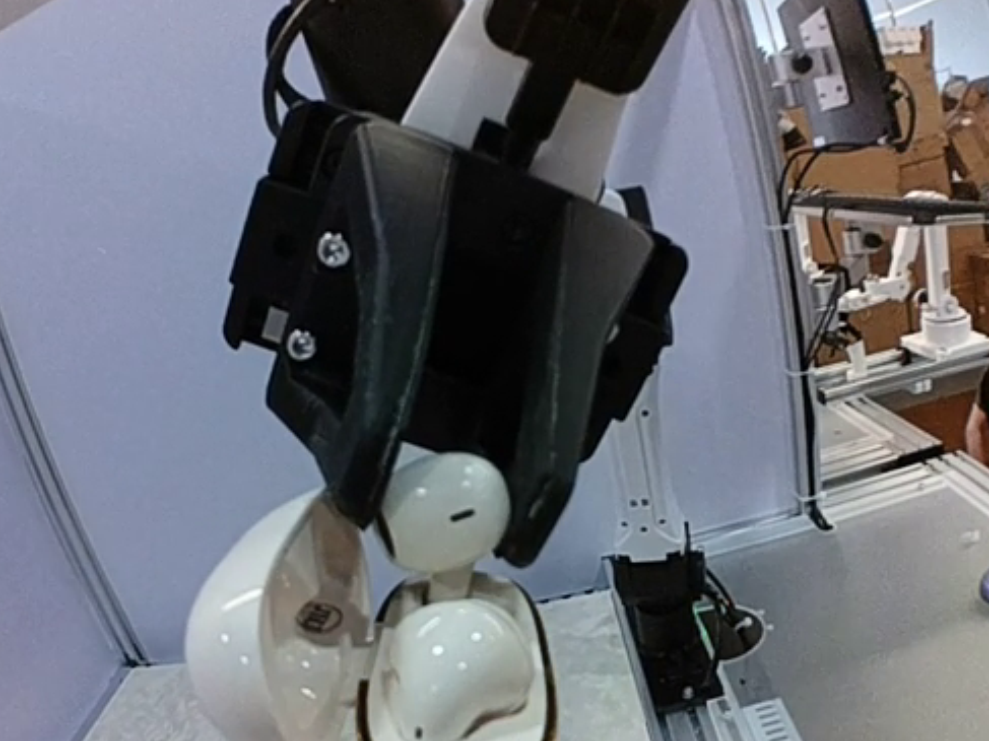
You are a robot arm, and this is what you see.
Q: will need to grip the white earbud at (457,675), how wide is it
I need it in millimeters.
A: About 16 mm.
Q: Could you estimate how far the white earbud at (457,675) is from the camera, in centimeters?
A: About 7 cm.
